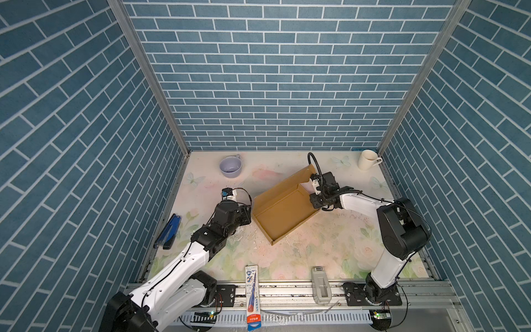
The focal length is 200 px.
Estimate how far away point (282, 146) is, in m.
1.263
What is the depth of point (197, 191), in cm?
105.8
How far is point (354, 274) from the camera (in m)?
0.805
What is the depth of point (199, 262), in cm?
53.3
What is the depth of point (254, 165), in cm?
117.0
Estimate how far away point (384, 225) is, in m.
0.510
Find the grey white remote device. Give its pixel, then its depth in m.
(322, 295), 0.725 m
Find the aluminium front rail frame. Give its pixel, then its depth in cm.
(425, 308), 75.8 cm
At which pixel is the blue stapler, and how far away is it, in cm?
(166, 239), 87.3 cm
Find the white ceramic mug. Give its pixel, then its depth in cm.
(369, 158), 108.4 cm
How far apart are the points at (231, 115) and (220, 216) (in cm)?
65.0
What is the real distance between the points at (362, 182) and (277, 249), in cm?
58.6
